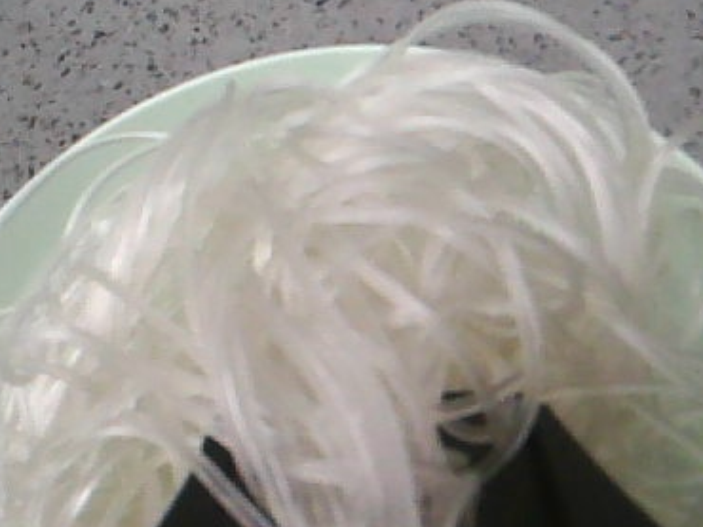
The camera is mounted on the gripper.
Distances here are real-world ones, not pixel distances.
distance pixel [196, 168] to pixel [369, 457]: 5.3 cm
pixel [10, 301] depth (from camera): 19.9 cm
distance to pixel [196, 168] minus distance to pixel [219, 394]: 2.6 cm
